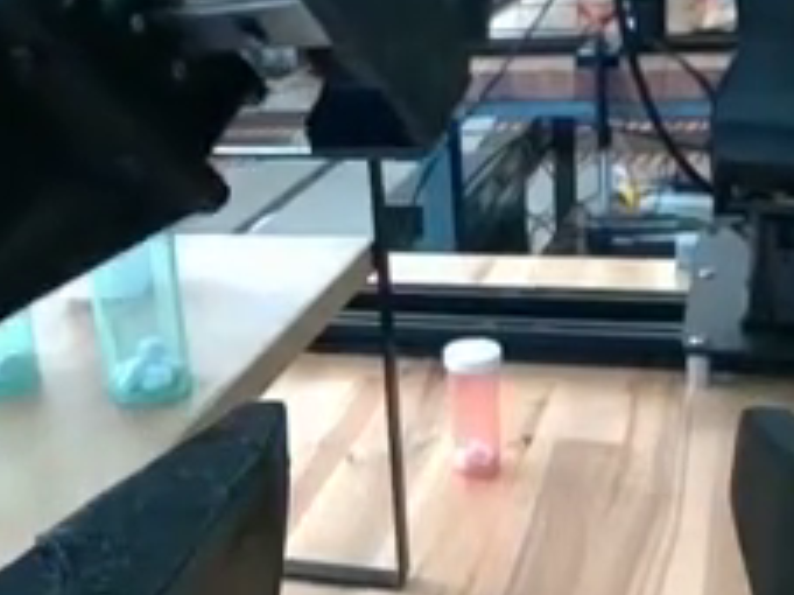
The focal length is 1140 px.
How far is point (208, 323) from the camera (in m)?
0.34
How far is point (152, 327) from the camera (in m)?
0.29
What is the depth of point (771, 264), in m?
0.61
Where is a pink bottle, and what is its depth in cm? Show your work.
Location: (473, 355)
Edge pixels: (473, 341), (473, 477)
Size in pixels = 477 − 341 = 136 px
Physical size ≈ 6.7 cm
Distance = focal length × physical size / size in pixels = 1140 × 6.7 / 136 = 56.2 cm
